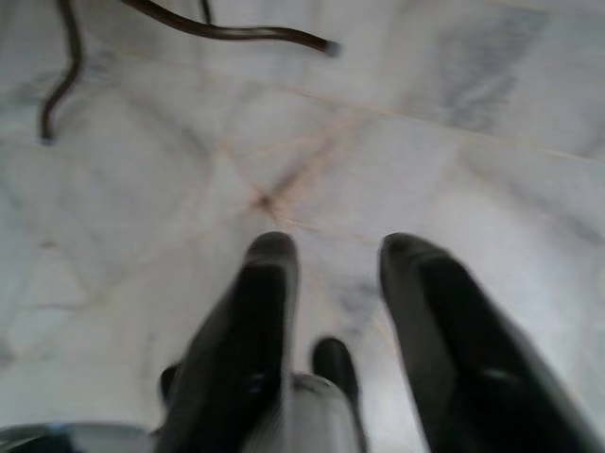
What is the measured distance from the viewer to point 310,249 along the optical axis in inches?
26.07

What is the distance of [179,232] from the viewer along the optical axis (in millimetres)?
736

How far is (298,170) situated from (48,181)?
1.876ft

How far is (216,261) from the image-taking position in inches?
27.34

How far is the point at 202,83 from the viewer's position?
0.804 metres

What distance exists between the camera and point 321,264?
65.4 centimetres

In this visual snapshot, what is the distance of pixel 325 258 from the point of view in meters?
0.654

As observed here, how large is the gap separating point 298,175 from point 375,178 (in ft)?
0.455

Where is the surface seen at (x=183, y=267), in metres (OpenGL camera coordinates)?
(-0.222, -0.083, -0.713)

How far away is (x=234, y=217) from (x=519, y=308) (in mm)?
496

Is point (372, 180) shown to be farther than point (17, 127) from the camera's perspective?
No

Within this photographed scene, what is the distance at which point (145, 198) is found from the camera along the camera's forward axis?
0.785m

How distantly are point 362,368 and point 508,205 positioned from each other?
0.355m

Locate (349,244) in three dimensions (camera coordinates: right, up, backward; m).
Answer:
(0.079, -0.037, -0.652)

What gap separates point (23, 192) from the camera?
844mm

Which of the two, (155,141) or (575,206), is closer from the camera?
(575,206)

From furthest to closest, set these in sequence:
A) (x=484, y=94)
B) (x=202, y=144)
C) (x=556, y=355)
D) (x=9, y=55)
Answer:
(x=9, y=55)
(x=202, y=144)
(x=484, y=94)
(x=556, y=355)

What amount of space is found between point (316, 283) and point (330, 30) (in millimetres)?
504

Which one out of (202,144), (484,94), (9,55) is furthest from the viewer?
(9,55)

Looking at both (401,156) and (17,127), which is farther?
(17,127)

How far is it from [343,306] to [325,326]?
44 mm

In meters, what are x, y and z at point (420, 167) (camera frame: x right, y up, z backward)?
(0.202, 0.096, -0.655)

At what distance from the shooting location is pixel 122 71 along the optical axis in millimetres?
846
